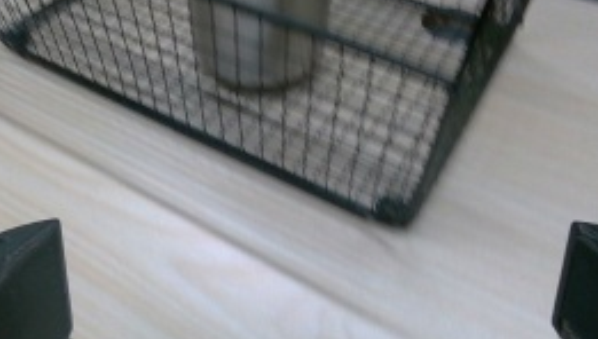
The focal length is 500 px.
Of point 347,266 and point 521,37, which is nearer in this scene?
point 347,266

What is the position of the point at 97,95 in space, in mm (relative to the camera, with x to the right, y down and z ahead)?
(-134, -50, 327)

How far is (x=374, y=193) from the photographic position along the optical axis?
275 millimetres

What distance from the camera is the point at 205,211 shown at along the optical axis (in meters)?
0.267

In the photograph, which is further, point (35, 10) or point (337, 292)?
point (35, 10)

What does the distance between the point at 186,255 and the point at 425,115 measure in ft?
0.565

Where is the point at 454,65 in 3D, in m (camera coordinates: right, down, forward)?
(0.107, -0.071, 0.356)

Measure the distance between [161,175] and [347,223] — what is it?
0.358ft

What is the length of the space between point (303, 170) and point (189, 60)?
0.431 feet

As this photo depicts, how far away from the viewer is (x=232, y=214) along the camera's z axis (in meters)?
0.267

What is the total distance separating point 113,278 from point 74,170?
0.080 m

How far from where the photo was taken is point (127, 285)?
23.6cm

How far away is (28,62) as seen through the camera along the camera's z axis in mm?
348

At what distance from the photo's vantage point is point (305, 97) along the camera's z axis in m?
0.327

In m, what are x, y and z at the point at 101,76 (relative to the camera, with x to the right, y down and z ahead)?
(-0.135, -0.064, 0.337)

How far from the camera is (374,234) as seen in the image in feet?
0.858

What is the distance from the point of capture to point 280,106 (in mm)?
320

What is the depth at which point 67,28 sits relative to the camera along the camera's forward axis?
1.225ft

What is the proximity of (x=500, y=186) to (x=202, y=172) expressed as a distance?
6.63 inches

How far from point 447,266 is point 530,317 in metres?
0.042

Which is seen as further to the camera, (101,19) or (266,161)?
(101,19)
